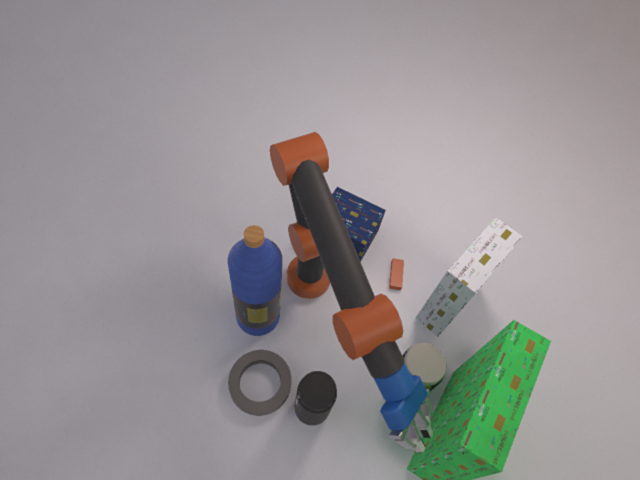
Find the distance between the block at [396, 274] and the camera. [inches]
40.5
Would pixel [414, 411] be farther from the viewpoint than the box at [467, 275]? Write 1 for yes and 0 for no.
0
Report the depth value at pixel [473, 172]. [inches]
48.0
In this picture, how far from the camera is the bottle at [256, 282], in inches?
29.4
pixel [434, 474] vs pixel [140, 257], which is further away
pixel [140, 257]
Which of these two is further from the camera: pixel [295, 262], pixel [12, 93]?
pixel [12, 93]
